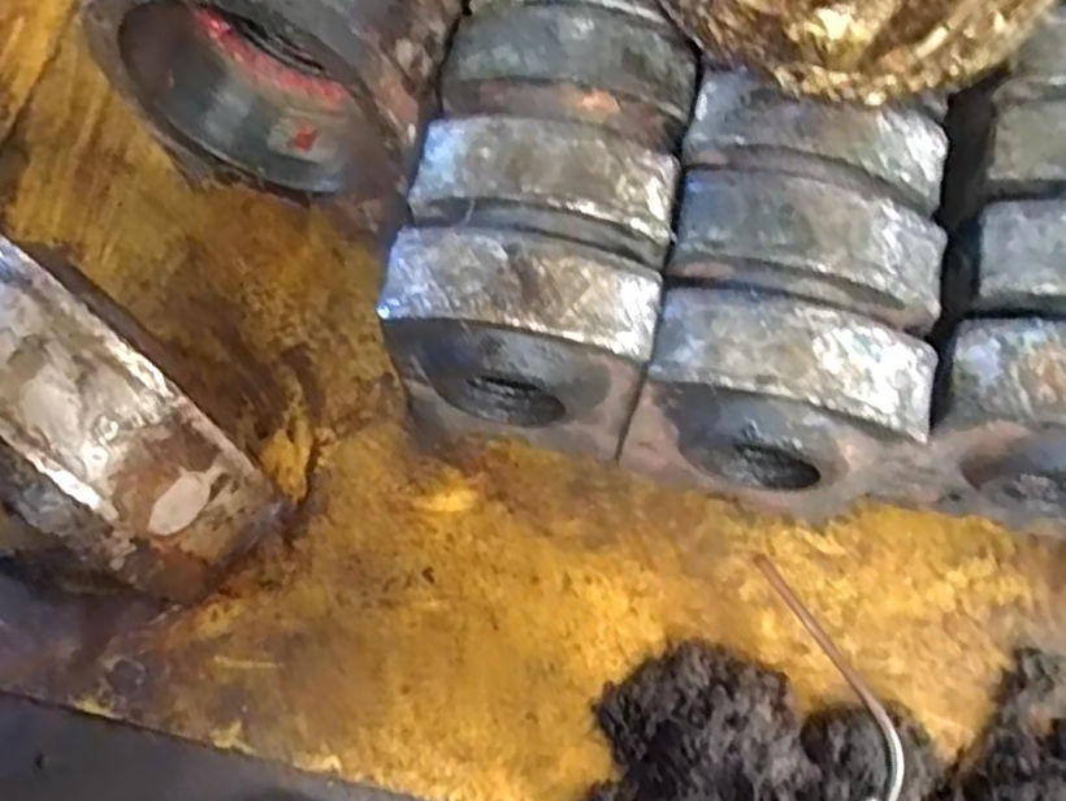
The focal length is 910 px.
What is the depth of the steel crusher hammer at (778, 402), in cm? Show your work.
Edges: (648, 366), (926, 443)
Real span across the view: about 18.7 cm
Apparent span = sqrt((926 - 648)^2 + (443 - 366)^2) = 288 px
Distance = focal length * real span / apparent span = 910 * 18.7 / 288 = 59.1 cm
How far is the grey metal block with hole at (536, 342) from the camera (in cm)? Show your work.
Edges: (378, 305), (652, 348)
Real span across the view: about 18.4 cm
Apparent span = sqrt((652 - 378)^2 + (348 - 305)^2) = 277 px
Distance = focal length * real span / apparent span = 910 * 18.4 / 277 = 60.4 cm
